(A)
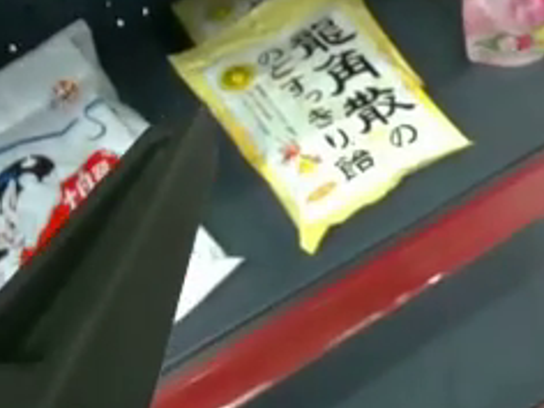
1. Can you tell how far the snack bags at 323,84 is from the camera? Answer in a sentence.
Measured from the camera, the snack bags at 323,84 is 537 mm away.
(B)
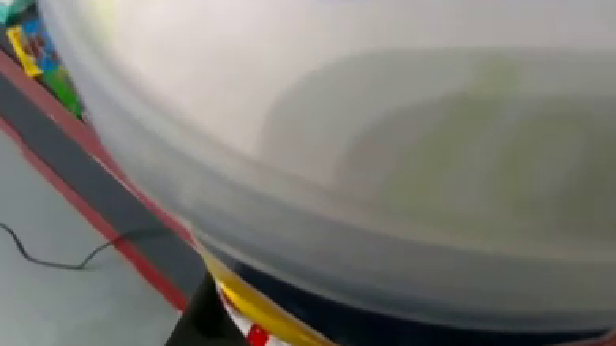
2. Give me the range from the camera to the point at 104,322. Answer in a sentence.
The camera sees the point at 104,322 at a depth of 1204 mm.
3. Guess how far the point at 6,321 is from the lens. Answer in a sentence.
The depth of the point at 6,321 is 1226 mm.
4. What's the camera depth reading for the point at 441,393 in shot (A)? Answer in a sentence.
The camera is separated from the point at 441,393 in shot (A) by 821 mm.
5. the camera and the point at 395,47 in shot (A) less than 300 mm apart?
no
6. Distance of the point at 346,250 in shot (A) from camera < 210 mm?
no
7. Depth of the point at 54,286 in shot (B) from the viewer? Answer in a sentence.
The point at 54,286 in shot (B) has a depth from the camera of 1260 mm.
